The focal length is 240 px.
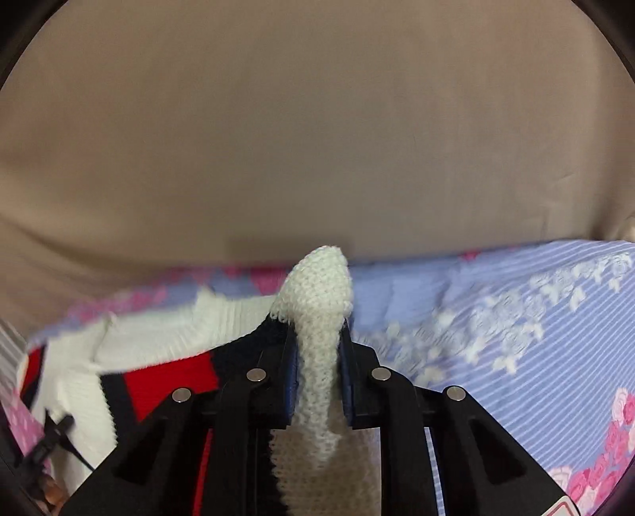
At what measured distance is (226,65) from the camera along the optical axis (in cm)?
6.6

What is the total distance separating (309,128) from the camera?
9.1cm

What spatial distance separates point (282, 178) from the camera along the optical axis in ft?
0.368

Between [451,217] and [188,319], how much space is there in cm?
21.4

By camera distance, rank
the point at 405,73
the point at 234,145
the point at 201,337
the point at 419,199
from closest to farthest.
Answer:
1. the point at 405,73
2. the point at 234,145
3. the point at 419,199
4. the point at 201,337

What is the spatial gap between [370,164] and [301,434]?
122 mm

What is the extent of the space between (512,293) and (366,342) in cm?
11.3

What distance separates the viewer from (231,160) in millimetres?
102

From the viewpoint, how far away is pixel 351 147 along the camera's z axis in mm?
99

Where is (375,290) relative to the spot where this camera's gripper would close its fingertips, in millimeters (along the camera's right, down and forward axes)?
(40, -19, 47)

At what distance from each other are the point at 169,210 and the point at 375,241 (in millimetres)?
128

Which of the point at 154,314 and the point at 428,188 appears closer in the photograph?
the point at 428,188

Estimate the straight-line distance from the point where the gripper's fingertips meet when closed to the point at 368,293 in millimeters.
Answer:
61

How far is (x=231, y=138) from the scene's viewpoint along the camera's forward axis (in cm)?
9.2

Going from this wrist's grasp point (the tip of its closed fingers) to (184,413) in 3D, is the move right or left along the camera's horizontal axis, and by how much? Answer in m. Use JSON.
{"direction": "left", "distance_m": 0.042}

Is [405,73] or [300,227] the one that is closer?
[405,73]

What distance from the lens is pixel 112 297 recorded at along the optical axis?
0.787ft

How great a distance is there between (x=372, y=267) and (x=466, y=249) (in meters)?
0.075

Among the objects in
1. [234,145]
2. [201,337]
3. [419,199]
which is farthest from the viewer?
[201,337]

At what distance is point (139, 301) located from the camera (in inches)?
8.75

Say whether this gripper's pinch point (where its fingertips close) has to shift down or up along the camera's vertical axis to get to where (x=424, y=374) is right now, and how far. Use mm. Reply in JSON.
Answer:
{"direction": "down", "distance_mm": 27}

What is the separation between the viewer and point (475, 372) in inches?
4.52

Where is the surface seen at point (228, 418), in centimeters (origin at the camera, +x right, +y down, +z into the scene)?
(-2.5, 4.2, 5.6)

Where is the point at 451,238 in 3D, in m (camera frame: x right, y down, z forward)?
(0.089, -0.019, 0.147)

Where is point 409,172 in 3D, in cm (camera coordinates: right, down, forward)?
(4.5, -4.6, 10.8)

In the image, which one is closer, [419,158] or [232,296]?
[419,158]

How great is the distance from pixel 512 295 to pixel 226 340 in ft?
0.696
